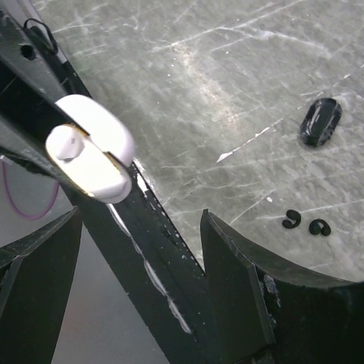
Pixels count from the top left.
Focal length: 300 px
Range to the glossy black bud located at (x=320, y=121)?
Approx. 0.383 m.
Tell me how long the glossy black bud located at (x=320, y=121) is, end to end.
Approx. 0.067 m.
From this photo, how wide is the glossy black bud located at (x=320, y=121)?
Approx. 0.040 m.
